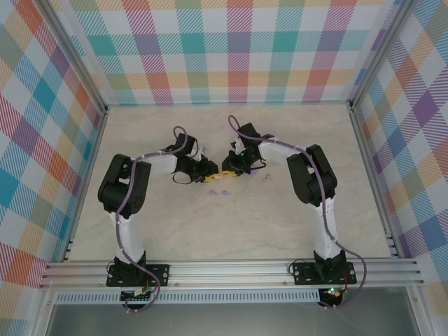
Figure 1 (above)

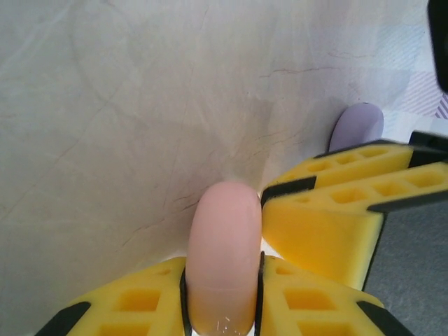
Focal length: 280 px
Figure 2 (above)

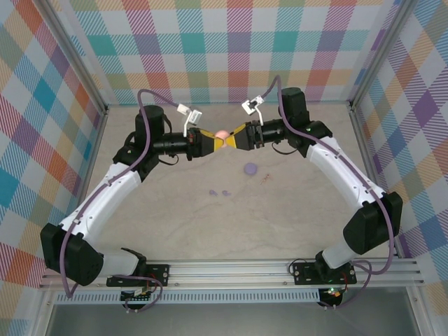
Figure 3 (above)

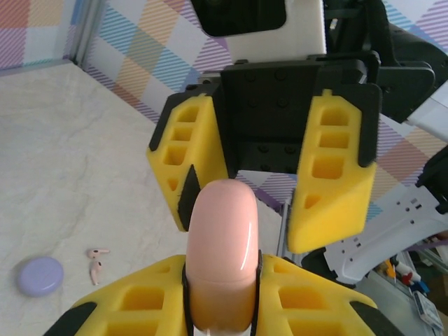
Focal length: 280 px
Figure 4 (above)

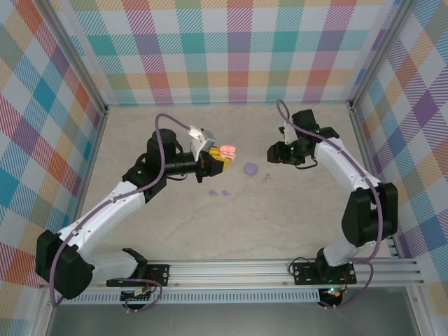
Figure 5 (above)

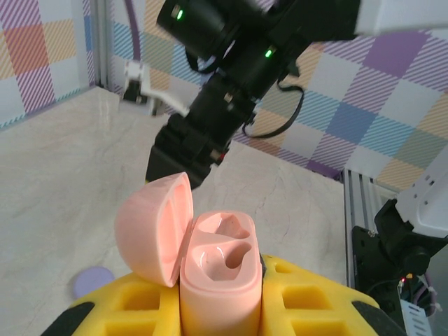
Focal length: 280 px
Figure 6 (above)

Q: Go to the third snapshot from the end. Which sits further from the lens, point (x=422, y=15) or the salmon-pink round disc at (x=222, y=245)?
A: point (x=422, y=15)
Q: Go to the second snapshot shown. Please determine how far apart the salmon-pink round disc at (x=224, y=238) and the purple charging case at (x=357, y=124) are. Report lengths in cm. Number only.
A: 12.7
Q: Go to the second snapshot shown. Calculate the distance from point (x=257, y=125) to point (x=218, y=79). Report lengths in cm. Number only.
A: 3.0
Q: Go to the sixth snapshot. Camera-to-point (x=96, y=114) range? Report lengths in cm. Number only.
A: 66.1
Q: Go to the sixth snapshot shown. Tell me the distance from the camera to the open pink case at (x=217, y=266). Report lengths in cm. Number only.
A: 7.3
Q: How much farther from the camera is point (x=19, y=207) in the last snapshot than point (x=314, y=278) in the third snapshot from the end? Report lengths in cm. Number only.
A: 35.2
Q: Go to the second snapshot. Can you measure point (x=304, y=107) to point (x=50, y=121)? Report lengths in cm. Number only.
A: 11.2
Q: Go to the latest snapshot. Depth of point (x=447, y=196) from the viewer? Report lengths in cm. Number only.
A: 33.0
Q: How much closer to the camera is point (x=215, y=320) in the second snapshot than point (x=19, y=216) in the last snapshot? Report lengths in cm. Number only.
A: 34.3
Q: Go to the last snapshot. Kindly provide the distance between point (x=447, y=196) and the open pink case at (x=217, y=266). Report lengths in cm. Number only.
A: 37.8
